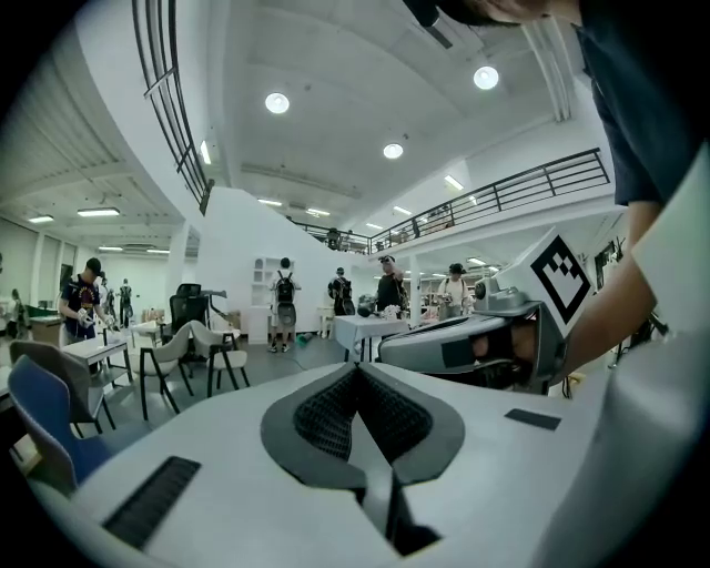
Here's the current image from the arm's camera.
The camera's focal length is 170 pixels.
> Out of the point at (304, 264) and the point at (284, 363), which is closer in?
the point at (284, 363)
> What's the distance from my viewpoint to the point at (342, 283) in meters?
approximately 4.07 m
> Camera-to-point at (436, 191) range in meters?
approximately 6.61 m
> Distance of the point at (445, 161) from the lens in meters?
approximately 4.31 m
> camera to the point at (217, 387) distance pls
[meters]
approximately 1.40 m
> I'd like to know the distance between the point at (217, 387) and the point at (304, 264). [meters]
approximately 3.48 m
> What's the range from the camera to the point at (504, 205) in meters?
approximately 3.15 m
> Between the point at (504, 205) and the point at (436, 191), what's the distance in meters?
approximately 4.07 m
